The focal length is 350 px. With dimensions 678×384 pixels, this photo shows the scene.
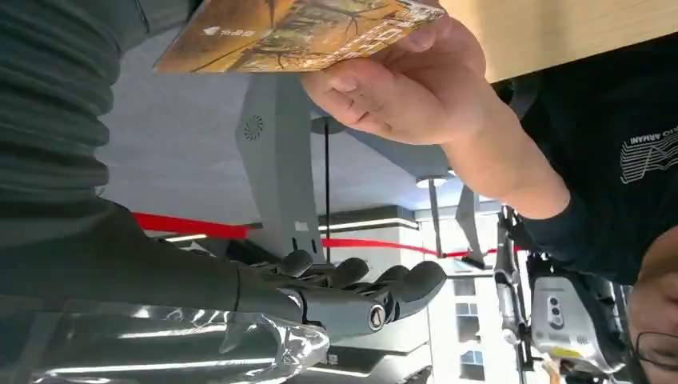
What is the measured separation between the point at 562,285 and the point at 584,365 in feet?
1.07

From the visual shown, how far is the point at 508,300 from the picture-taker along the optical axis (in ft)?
5.69

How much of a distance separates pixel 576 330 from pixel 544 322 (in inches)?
4.79

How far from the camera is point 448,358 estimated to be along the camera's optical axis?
5287mm

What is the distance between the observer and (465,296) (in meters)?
5.36

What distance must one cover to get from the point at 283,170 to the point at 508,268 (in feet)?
4.28

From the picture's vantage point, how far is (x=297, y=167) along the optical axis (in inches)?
46.65

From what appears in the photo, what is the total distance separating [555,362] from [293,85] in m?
1.57

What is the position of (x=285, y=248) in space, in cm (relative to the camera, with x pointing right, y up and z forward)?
(-16.4, -16.3, 104.2)

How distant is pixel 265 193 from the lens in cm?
110.7

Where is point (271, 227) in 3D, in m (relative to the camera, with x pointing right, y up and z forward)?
(-0.212, -0.103, 1.073)

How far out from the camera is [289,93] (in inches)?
47.55

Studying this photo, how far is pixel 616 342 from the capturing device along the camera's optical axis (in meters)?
1.40

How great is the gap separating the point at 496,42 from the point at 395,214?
478.9cm

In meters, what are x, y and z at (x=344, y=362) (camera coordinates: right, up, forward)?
(0.065, -2.468, 5.072)

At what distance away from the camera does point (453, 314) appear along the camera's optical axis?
211.93 inches

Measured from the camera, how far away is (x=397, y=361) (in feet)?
15.59
